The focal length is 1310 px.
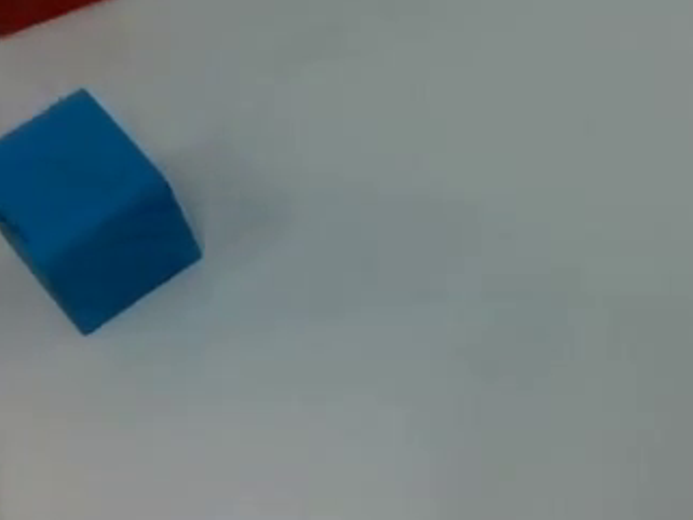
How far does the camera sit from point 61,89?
0.515m

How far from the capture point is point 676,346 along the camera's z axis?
42.6cm

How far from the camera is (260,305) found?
1.493 feet

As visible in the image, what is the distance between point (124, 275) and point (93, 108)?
55 mm

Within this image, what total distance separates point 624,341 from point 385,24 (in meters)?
0.163

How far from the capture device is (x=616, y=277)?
1.451ft

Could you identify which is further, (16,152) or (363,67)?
(363,67)

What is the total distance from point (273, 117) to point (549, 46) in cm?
10.7

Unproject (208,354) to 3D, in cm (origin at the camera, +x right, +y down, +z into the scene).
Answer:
(-4.6, 3.2, 44.8)

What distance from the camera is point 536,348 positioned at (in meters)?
0.432

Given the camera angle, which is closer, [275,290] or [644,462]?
[644,462]

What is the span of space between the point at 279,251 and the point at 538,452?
11.8 cm

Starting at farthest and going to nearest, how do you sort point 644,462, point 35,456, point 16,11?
point 16,11 > point 35,456 > point 644,462

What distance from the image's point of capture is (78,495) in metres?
0.428

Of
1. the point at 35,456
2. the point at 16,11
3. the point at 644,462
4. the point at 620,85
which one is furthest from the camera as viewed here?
the point at 16,11

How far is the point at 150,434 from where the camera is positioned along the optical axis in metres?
0.435

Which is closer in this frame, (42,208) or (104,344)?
(42,208)

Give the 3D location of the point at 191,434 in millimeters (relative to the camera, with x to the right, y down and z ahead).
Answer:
(-50, 57, 433)

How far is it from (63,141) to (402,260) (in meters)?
0.117

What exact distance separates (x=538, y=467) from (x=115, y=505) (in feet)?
0.441

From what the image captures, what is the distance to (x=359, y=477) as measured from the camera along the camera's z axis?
0.417 metres

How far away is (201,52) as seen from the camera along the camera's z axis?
516 mm

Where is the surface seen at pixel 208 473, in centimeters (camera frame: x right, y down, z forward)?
(-4.4, 6.9, 42.5)
